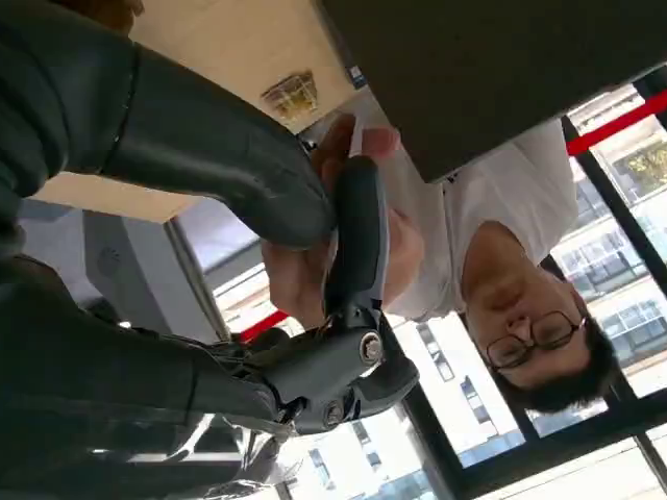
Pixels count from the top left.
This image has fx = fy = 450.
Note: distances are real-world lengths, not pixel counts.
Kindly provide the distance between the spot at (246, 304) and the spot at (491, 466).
97.8 in
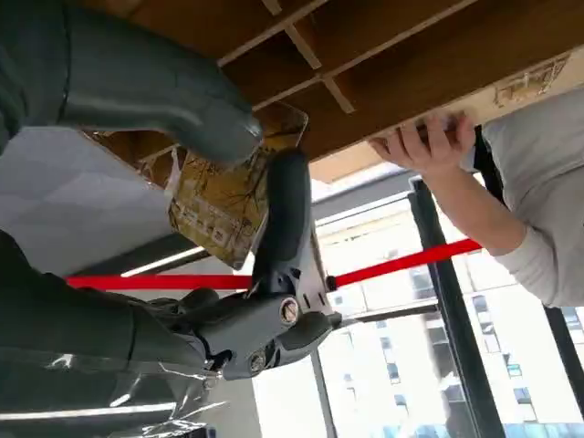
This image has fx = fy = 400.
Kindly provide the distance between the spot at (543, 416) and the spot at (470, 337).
27.4 in
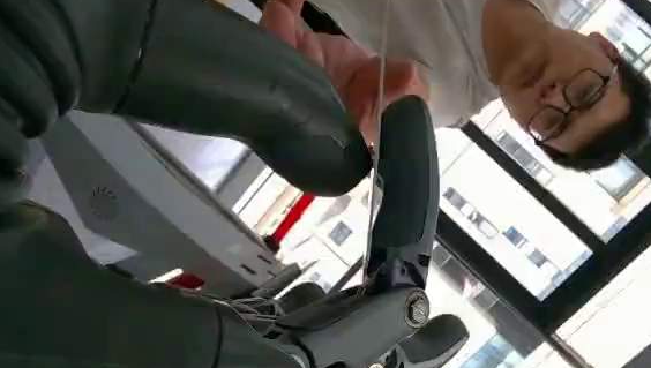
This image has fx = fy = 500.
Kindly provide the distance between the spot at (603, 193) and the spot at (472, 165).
35.7 in
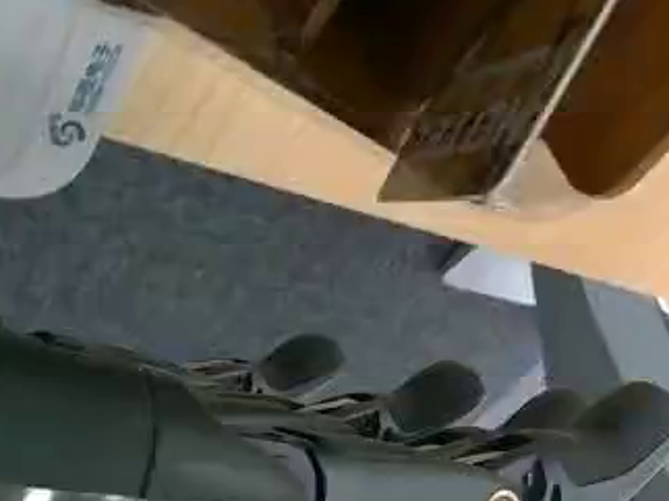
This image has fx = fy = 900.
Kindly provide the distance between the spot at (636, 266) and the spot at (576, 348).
38.8 in
